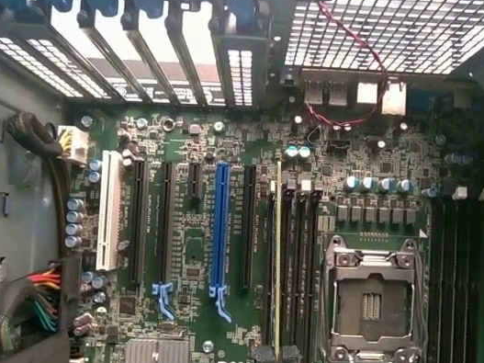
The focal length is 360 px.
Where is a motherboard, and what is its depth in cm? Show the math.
Location: (236, 232)
Edge pixels: (82, 267), (466, 270)
Size in the image = √((466 - 82)² + (270 - 267)²) = 384 px
True size ≈ 29.0 cm
Distance from the camera = focal length × true size / size in the image = 360 × 29.0 / 384 = 27.2 cm
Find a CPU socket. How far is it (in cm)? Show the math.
Location: (371, 299)
Edge pixels: (321, 303), (421, 308)
Size in the image = √((421 - 321)² + (308 - 303)²) = 100 px
True size ≈ 7.6 cm
Distance from the camera = focal length × true size / size in the image = 360 × 7.6 / 100 = 27.4 cm
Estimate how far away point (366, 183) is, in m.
0.27
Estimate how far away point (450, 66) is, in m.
0.23
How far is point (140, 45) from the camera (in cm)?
18.4
